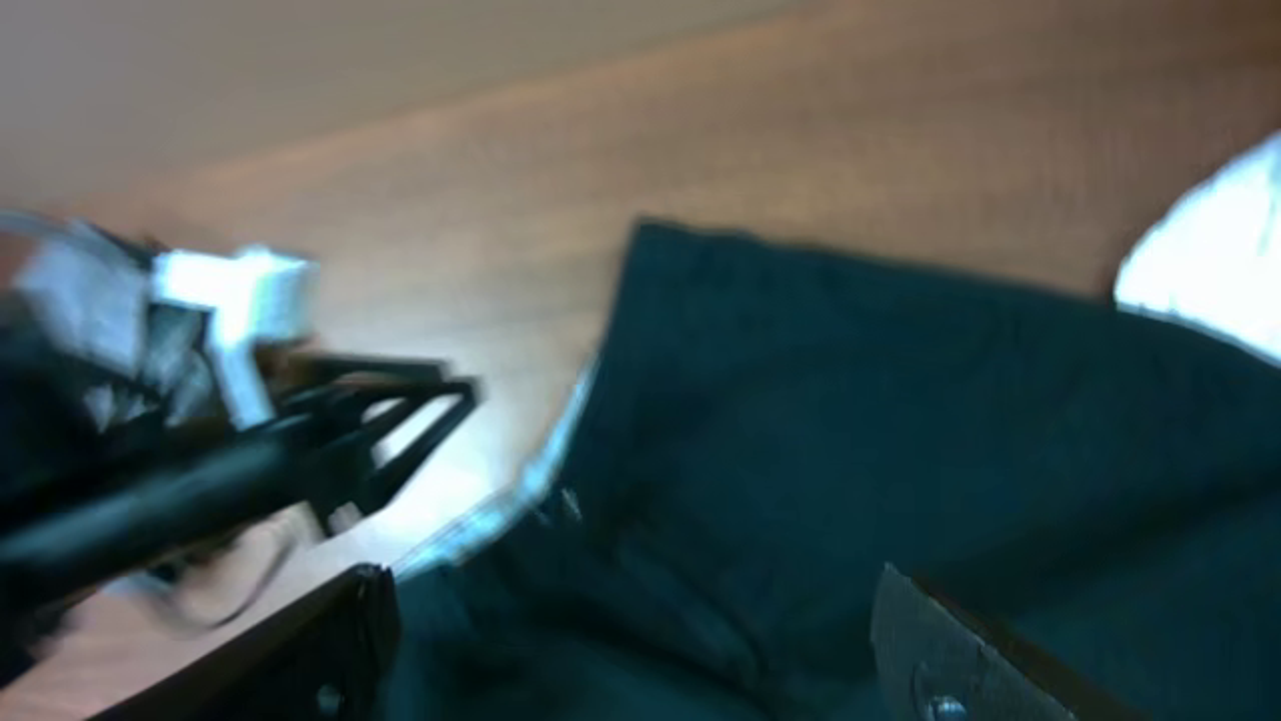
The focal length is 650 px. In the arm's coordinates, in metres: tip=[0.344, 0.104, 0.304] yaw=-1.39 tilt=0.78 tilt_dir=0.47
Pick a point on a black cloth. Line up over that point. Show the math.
Black cloth: pixel (861, 413)
Spot straight below the gripper: (783, 574)
Gap right in the image: about 0.053 m
Gap up in the image: about 0.094 m
Image right, in the arm's axes = (cos(yaw), sin(yaw)) = (cos(-1.39), sin(-1.39)) = (0.180, -0.984)
Image up, in the arm's axes = (-sin(yaw), cos(yaw)) = (0.984, 0.180)
Move = gap right * image right + gap up * image up = 0.053 * (0.180, -0.984) + 0.094 * (0.984, 0.180) = (0.102, -0.035) m
Target = tip + move = (0.344, 0.104) + (0.102, -0.035) = (0.446, 0.069) m
Length of the move = sqrt(0.102^2 + (-0.035)^2) = 0.108 m
Lined up before the move (within 0.02 m)? 0.108 >= 0.02, so no
